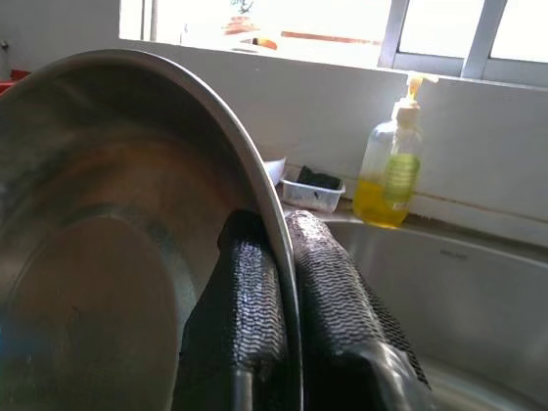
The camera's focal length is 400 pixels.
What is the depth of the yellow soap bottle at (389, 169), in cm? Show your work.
True span ≈ 19.5 cm
Endpoints: (376, 225), (414, 73)
Span in the image = √((414 − 376)² + (225 − 73)²) = 157 px
Depth = focal length × true span / span in the image = 400 × 19.5 / 157 = 49.7 cm
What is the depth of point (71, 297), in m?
0.15
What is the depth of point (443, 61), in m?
0.58
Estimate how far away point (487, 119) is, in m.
0.50
